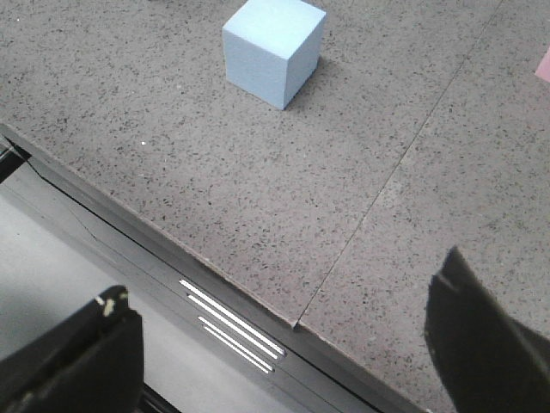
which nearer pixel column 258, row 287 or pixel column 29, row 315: Pixel column 258, row 287
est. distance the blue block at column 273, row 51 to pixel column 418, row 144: 143 mm
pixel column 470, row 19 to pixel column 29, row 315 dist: 1151 mm
